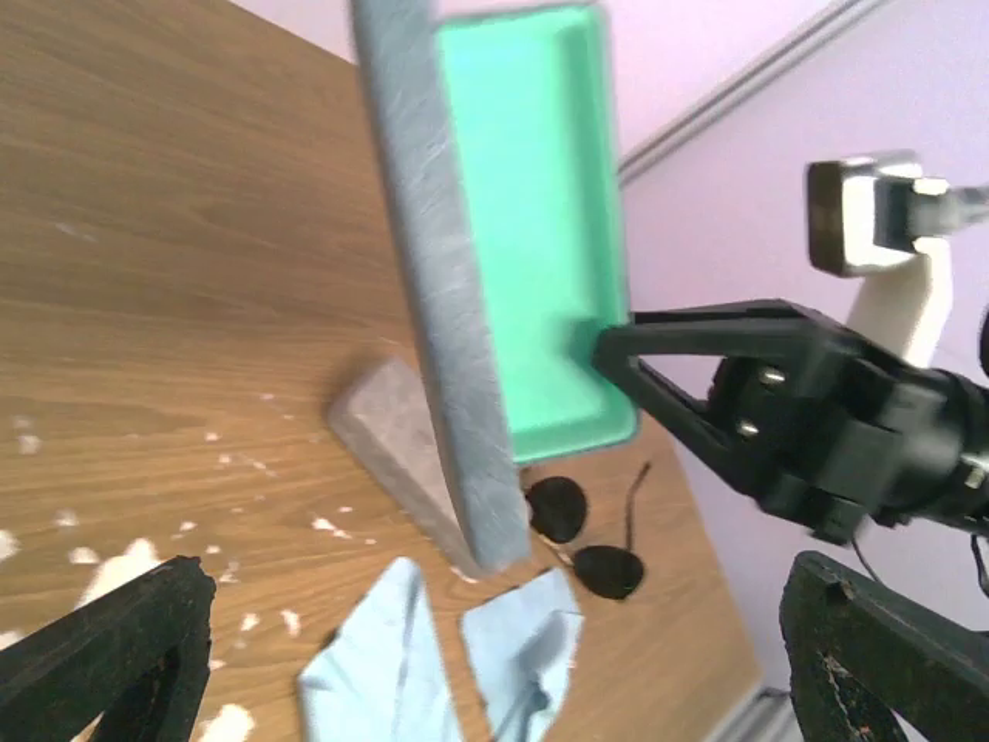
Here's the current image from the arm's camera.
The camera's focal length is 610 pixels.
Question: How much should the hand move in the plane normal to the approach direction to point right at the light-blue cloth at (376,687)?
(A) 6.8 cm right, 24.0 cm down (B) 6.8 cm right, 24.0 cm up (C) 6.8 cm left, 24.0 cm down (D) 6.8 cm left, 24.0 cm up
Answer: C

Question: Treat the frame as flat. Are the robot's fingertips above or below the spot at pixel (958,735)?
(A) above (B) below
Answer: A

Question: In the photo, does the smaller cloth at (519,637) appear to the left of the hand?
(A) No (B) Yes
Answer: A

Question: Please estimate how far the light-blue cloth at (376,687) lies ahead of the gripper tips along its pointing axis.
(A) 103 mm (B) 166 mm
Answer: B

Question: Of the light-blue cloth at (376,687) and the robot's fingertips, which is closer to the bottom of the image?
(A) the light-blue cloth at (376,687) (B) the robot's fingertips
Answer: A

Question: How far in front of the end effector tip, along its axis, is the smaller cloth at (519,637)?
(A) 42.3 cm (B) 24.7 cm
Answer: B

